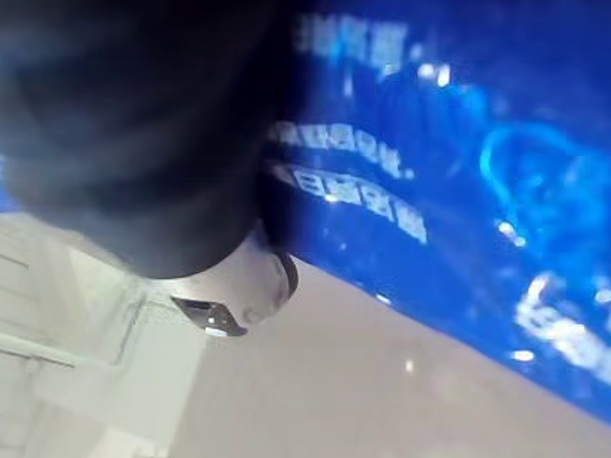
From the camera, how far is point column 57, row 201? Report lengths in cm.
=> About 6.4 centimetres.
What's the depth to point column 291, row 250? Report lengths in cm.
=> 9.6 centimetres.
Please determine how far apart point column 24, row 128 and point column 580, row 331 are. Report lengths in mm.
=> Estimated: 74 millimetres.
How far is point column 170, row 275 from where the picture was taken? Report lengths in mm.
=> Depth: 87 millimetres.
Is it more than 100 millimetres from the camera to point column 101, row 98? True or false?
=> false
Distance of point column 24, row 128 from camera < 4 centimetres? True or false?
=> false
